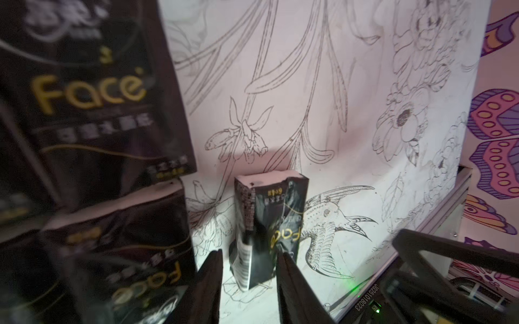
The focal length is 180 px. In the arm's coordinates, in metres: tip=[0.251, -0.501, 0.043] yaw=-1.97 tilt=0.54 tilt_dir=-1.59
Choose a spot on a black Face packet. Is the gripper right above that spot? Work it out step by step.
Black Face packet: pixel (123, 257)
Going straight down, the gripper lands at: (246, 255)
Error right in the picture ≈ -0.053 m
Error up in the picture ≈ 0.022 m
Picture right, in the arm's axes = (cos(yaw), sin(yaw)) = (cos(-1.97), sin(-1.97)) = (-0.389, -0.921)
Picture up, in the arm's axes = (-sin(yaw), cos(yaw)) = (0.921, -0.389)
Move = error right · picture right + error up · picture up = -0.053 · (-0.389, -0.921) + 0.022 · (0.921, -0.389) = (0.041, 0.040) m
New position = tip + move = (0.251, -0.501) + (0.041, 0.040) = (0.292, -0.461) m
Distance to move = √(0.041² + 0.040²) = 0.057 m
Lined up (within 0.02 m)? 0.057 ≥ 0.02, so no
